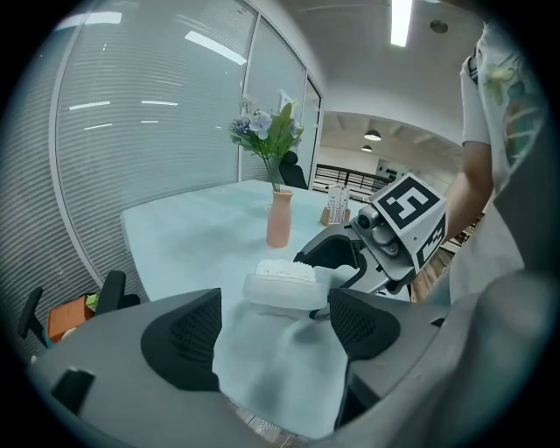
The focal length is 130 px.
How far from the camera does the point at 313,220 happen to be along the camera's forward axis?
1.586 ft

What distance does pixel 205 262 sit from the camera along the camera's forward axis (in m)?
0.242

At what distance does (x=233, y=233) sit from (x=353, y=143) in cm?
482.0

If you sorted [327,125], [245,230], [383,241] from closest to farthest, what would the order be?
[383,241] < [245,230] < [327,125]

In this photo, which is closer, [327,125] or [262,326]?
[262,326]

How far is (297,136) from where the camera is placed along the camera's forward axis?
0.225 meters

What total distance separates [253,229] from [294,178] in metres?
1.193

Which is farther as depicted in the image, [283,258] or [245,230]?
[245,230]

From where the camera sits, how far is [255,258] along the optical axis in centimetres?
27.2

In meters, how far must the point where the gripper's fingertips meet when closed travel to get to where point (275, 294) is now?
0.025

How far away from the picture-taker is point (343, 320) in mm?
63

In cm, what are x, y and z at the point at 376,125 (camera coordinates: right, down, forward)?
(291.8, -296.2, 287.2)

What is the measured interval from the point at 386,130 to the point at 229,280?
514.8 cm

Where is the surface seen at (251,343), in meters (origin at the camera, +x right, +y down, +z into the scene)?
(-0.034, 0.146, 0.126)

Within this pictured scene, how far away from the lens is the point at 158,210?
16.81 inches

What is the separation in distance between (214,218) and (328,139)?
15.488 ft

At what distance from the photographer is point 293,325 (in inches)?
6.08

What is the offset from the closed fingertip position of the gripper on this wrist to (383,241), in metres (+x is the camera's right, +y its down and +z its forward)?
(0.105, -0.034, 0.011)

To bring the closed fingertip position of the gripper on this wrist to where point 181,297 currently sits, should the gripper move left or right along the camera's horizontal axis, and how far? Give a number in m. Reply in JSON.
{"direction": "left", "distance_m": 0.059}

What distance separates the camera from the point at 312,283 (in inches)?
5.07

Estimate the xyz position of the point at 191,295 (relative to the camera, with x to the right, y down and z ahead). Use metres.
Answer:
(-0.048, 0.039, 0.060)

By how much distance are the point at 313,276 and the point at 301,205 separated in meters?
0.511

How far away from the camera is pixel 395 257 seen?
0.367 ft

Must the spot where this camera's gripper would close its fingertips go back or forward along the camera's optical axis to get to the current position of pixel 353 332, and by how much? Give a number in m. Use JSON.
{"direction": "back", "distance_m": 0.057}

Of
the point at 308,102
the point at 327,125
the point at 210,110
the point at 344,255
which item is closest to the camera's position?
the point at 344,255

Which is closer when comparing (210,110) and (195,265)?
(195,265)

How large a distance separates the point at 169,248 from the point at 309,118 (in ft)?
8.510
